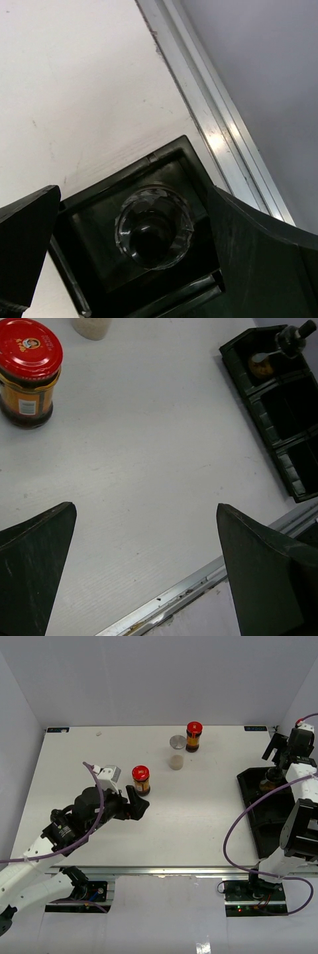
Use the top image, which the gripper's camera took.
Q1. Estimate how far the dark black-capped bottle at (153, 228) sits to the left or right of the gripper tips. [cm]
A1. Close to 1.3 centimetres right.

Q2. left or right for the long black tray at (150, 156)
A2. Looks like right.

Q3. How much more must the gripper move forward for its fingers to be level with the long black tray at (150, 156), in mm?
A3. That'd be 63 millimetres.

